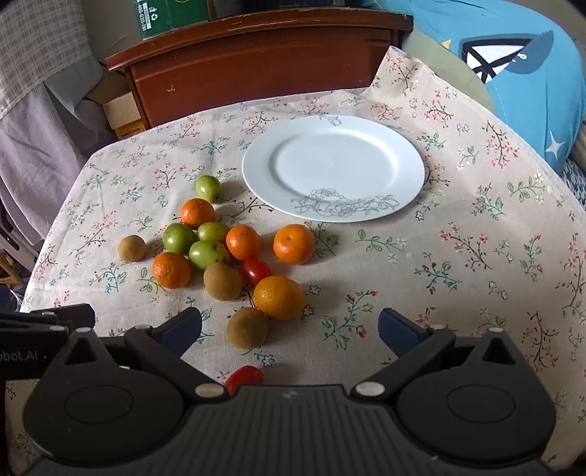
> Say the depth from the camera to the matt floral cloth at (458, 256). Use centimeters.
21.1 centimeters
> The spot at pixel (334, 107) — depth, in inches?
15.5 inches
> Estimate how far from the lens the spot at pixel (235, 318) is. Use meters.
0.174 meters
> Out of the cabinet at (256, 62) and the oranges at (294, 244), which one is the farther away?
the cabinet
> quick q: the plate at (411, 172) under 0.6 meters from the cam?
yes
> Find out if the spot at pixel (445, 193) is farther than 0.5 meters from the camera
no
